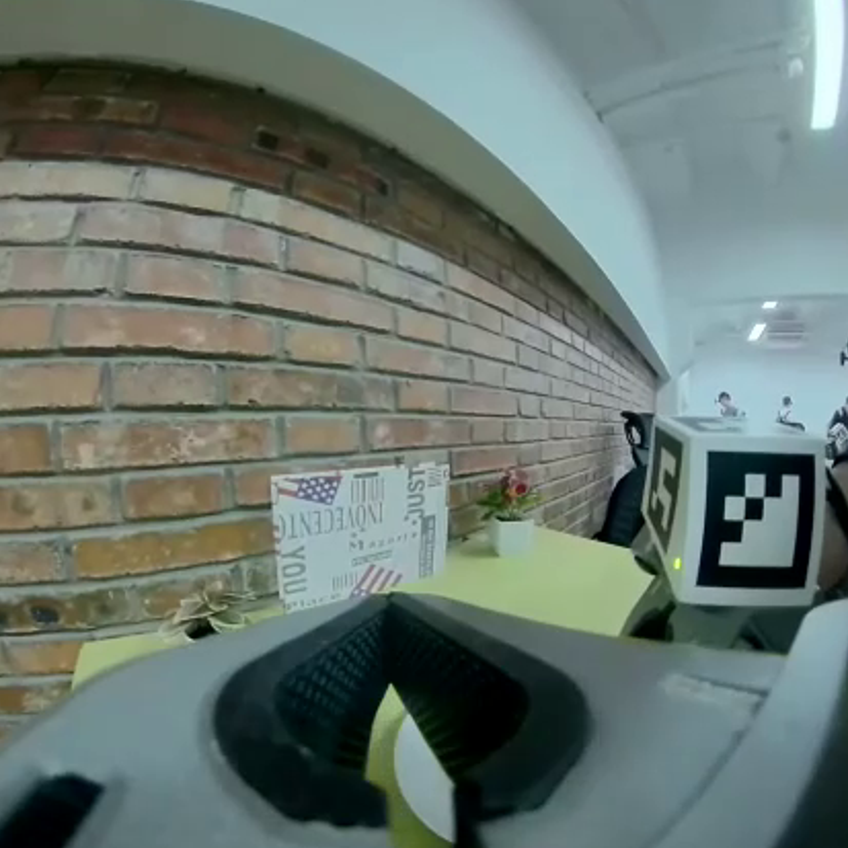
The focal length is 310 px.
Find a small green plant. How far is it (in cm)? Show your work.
Pixel: (514, 497)
Edge pixels: (492, 519), (526, 481)
Apparent size = sqrt((526 - 492)^2 + (519 - 481)^2) = 51 px
Actual size: about 8.7 cm
Distance from the camera = focal length * actual size / apparent size = 310 * 8.7 / 51 = 52.9 cm
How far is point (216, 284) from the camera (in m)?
0.305
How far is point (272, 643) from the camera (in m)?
0.074
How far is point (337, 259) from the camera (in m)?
0.392
